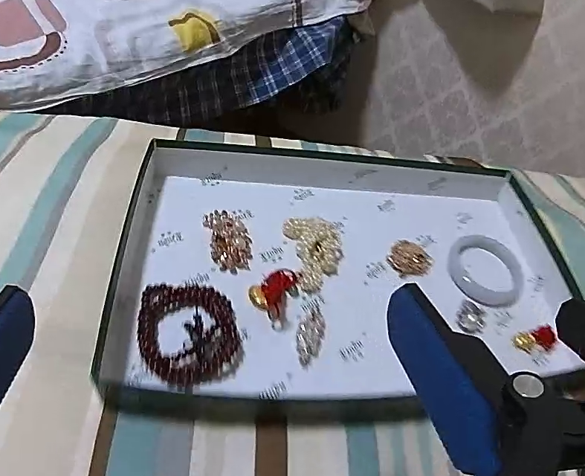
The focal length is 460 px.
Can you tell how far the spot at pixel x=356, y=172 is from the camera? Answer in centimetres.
Around 38.6 centimetres.

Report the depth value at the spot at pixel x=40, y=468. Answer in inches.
Around 7.3 inches.

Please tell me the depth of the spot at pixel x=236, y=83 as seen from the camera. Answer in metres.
Around 0.794 metres.

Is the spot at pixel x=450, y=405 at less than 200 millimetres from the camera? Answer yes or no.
Yes.

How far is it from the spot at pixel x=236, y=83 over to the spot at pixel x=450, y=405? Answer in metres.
Around 0.784 metres.

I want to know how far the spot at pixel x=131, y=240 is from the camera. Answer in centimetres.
Around 29.0 centimetres.

